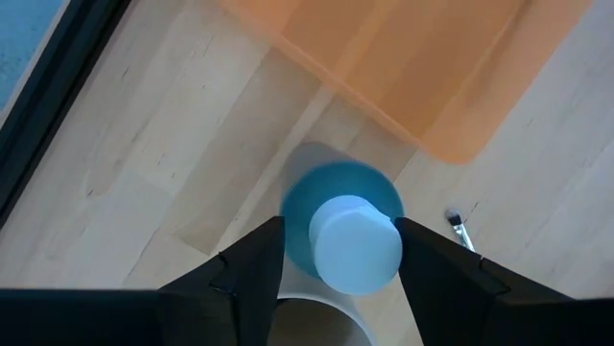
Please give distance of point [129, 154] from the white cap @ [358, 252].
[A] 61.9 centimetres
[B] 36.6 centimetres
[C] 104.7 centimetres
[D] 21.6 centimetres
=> D
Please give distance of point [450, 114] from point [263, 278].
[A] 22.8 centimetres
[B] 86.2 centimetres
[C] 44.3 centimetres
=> A
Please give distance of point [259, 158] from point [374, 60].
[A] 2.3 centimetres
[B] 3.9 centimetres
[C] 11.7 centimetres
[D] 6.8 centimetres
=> C
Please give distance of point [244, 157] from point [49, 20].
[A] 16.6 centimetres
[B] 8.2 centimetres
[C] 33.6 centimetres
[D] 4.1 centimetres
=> A
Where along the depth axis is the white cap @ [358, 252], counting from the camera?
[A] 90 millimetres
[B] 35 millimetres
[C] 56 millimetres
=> A
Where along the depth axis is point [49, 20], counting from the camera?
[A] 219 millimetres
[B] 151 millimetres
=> A
